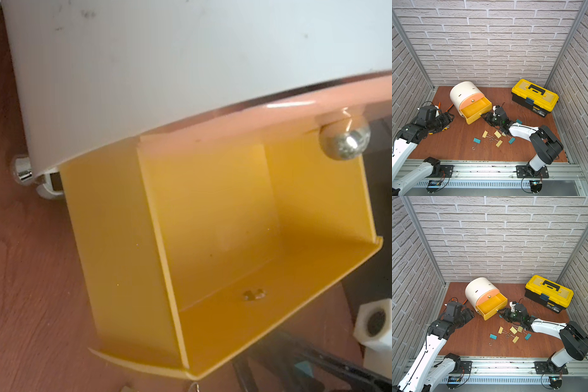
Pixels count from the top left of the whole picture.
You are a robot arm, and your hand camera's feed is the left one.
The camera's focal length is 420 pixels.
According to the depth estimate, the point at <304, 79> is 16.8 centimeters from the camera.
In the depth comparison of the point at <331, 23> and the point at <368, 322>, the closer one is the point at <331, 23>.
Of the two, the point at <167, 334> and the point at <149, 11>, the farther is the point at <167, 334>.
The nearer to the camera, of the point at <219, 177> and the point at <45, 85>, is the point at <45, 85>.
